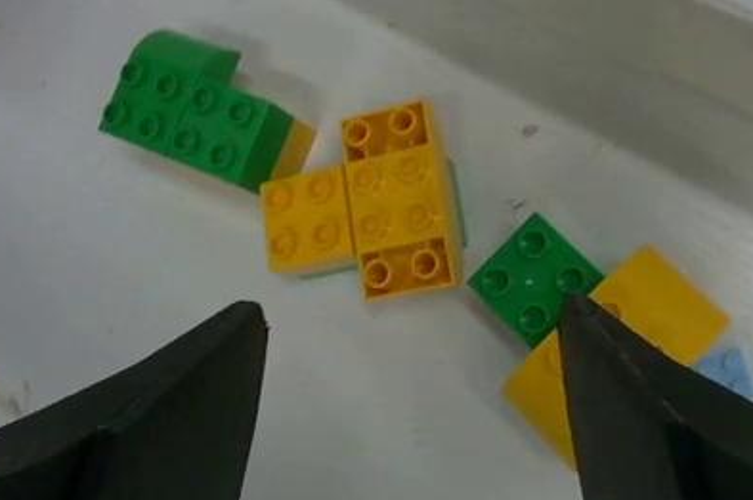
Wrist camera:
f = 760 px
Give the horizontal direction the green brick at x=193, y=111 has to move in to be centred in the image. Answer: right
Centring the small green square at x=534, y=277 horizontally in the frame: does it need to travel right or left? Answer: left
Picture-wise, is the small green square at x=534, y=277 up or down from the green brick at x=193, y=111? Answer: down
